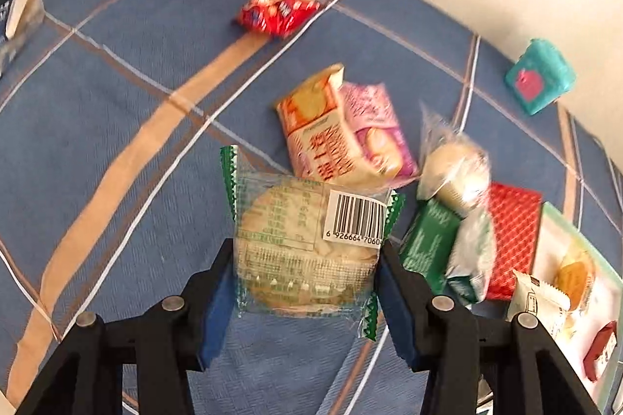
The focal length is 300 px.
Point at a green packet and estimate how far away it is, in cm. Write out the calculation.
Pixel: (246, 187)
Edge pixels: (274, 308), (310, 181)
Span in the image = √((310 − 274)² + (308 − 181)²) = 132 px
Real span ≈ 4.6 cm
Distance = focal length × real span / span in the image = 300 × 4.6 / 132 = 10.5 cm
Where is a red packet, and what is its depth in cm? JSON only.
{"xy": [514, 209], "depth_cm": 23.9}
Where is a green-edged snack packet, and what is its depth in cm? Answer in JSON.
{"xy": [429, 238], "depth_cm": 20.3}
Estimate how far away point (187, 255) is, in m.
0.190
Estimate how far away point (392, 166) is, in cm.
21.8
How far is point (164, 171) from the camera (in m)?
0.211
